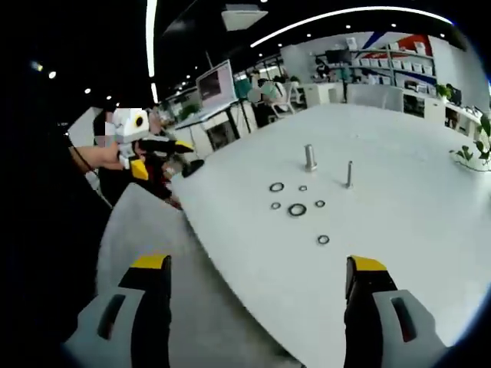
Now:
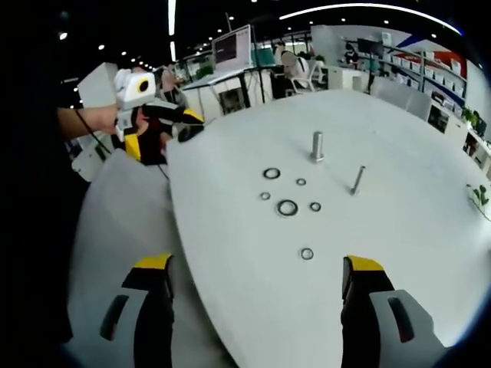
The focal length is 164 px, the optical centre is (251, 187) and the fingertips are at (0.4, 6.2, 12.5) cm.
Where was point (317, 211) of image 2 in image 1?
[323, 207]
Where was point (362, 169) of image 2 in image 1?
[350, 163]
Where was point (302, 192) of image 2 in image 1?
[306, 196]
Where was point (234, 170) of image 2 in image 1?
[242, 191]
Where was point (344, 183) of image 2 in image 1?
[338, 182]
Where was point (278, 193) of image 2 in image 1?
[286, 201]
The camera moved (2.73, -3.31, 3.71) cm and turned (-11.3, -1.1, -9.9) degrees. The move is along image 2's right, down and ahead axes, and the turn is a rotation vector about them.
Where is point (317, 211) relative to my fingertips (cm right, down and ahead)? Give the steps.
Same point in image 1: (323, 207)
Lens distortion: small
With the camera's turn undone = (323, 207) rotated by (11.3, 1.1, 9.9) degrees = (324, 187)
Parallax in y = 187 - 211 = -24 px
Pixels from centre = 187 - 187 = 0 px
Depth = (focal length * move down - pixels from centre * move ahead) / parallax = (164 * (-3.31) - 0 * 3.71) / (-24) = (-542.84 - 0) / (-24) = -542.84 / (-24) = 22.6 cm
Right of the camera ≈ 9.9 cm
Down from the camera ≈ 3.6 cm
Offset = (right, down, depth) - fingertips = (9.9, 3.6, 22.6) - (0.4, 6.2, 12.5) = (9.5, -2.6, 10.1) cm
Between the fingers? no
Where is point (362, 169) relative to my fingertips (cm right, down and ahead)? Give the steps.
Same point in image 1: (350, 163)
Lens distortion: too large to triangulate
Estimated depth ≈ 20.2 cm
Right of the camera ≈ 16.6 cm
Down from the camera ≈ -2.8 cm
Offset = (right, down, depth) - fingertips = (16.6, -2.8, 20.2) - (0.4, 6.2, 12.5) = (16.2, -9.0, 7.7) cm
Between the fingers? no
